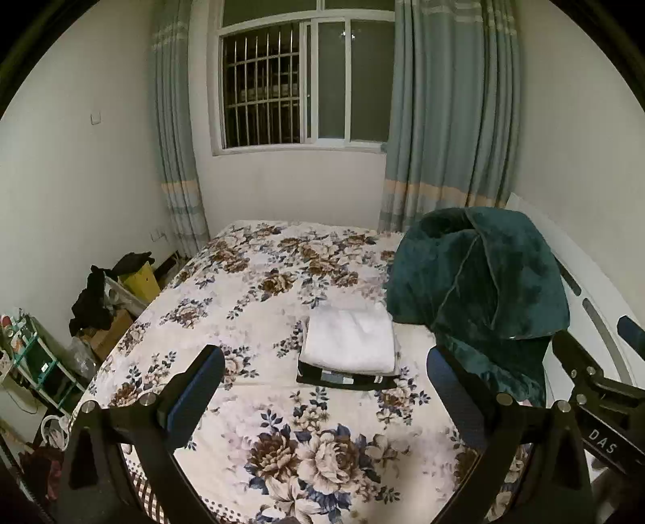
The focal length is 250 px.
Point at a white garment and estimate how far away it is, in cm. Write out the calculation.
Pixel: (348, 341)
Opposite edges: (305, 338), (394, 338)
Size in pixels = 394 - 305 = 89 px
True size ≈ 25.0 cm
Depth = focal length * true size / size in pixels = 250 * 25.0 / 89 = 70.2 cm
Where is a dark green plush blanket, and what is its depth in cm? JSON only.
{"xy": [473, 273], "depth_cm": 79.3}
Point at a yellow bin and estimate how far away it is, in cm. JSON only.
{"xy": [142, 284], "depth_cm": 138.1}
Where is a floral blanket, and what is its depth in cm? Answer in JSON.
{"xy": [276, 448], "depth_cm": 51.2}
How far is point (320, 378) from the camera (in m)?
0.66
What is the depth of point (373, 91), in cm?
130.4
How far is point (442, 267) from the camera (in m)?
0.86
